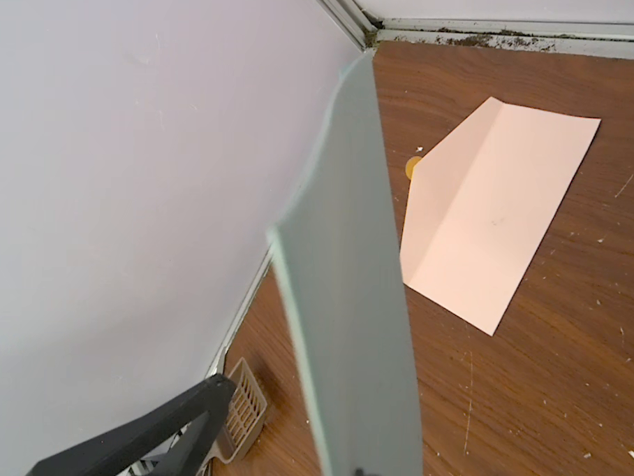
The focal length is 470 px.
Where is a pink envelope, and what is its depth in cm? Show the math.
Position in the image: (491, 181)
Endpoints: (430, 298), (526, 107)
Apparent span = √((526 − 430)² + (298 − 107)²) = 214 px
Real span ≈ 23.6 cm
Distance = focal length × real span / apparent span = 470 × 23.6 / 214 = 51.8 cm
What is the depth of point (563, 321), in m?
0.432
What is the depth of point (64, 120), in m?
0.538
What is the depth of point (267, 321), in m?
0.672
